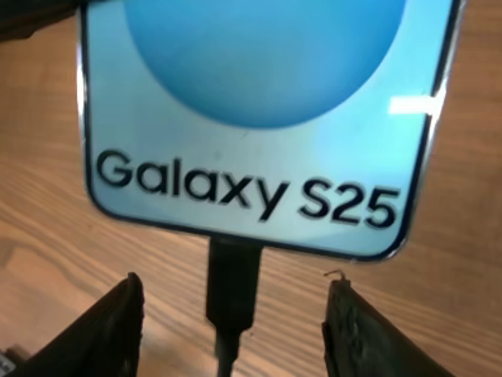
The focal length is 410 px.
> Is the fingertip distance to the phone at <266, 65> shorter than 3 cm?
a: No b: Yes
a: No
